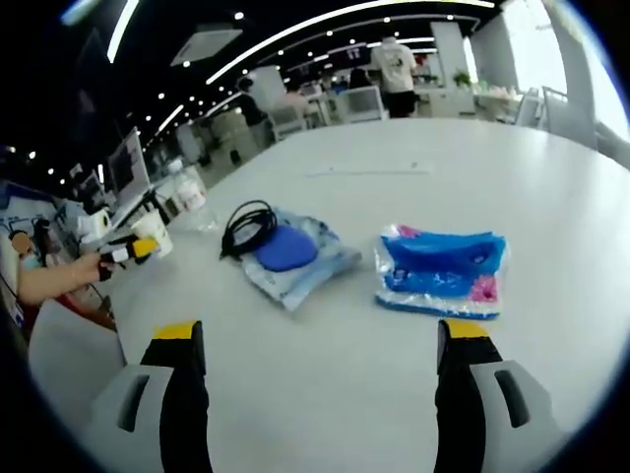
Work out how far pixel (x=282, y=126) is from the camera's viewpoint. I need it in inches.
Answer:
roughly 110.3 inches
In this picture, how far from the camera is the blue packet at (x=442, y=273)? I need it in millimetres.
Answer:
roughly 178 millimetres
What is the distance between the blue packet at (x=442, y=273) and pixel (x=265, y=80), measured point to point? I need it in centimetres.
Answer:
roughly 404.6 centimetres
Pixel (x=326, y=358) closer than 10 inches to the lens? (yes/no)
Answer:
yes
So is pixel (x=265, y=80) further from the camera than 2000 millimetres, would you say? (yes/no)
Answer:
yes
